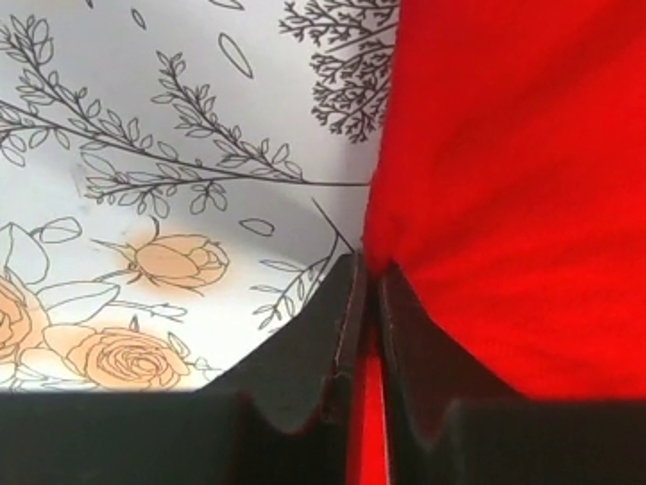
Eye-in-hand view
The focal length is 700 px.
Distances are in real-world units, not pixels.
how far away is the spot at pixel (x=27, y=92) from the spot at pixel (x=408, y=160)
I'd say 6.8 centimetres.

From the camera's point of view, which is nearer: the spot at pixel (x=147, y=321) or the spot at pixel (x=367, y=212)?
The spot at pixel (x=367, y=212) is in front.

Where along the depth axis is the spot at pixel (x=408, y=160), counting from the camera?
The depth is 12.7 centimetres.

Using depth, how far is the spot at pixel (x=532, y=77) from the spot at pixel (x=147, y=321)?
Straight line: 10.2 centimetres.

